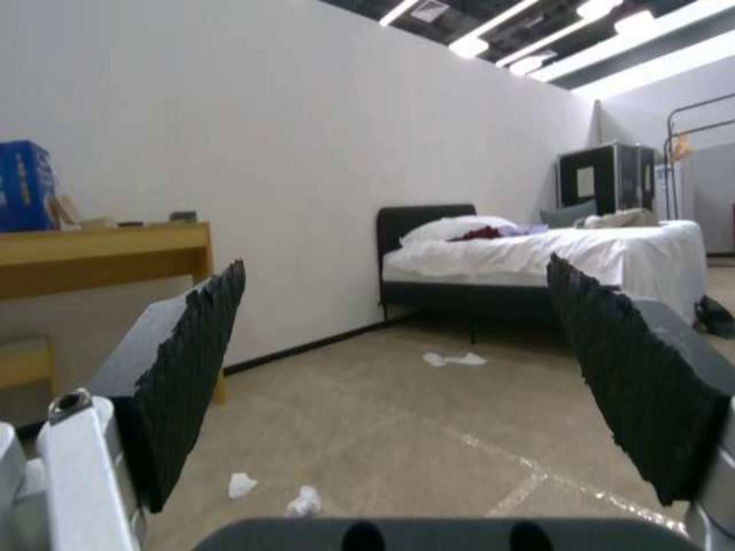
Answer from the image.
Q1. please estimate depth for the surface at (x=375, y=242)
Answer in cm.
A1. 333.2cm.

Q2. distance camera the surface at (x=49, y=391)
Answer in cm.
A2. 196.1cm.

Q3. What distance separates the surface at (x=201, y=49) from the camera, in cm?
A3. 247.0cm.

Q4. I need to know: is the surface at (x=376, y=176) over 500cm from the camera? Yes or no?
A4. No.

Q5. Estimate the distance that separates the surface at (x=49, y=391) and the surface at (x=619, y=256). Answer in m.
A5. 2.995m.

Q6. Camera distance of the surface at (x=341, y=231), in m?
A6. 3.114m.

